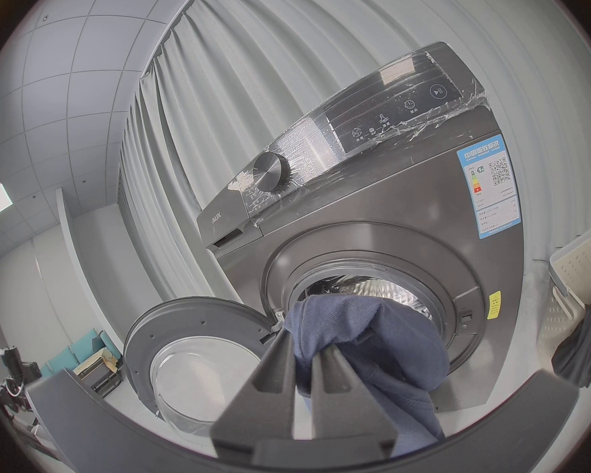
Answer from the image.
- State how much farther from the camera point (255, 145) is than point (424, 180).
[1] 0.644 meters [2] 0.359 meters
- 1
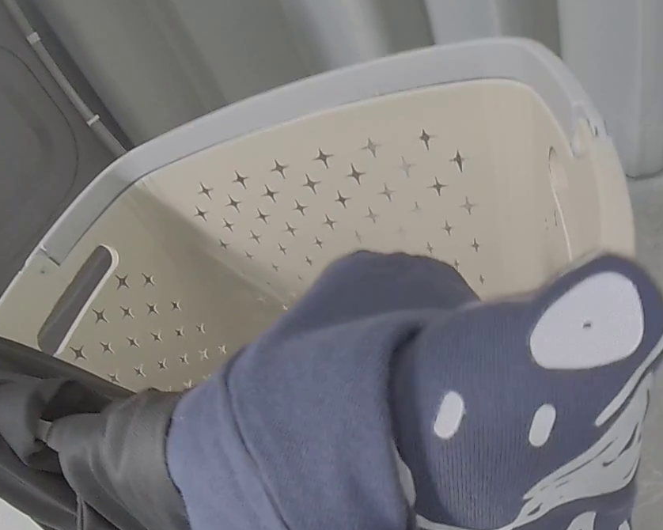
- State how much farther from the camera point (194, 69) is than point (293, 444).
[1] 0.583 meters [2] 1.169 meters [3] 0.411 meters [4] 0.825 meters
- 1
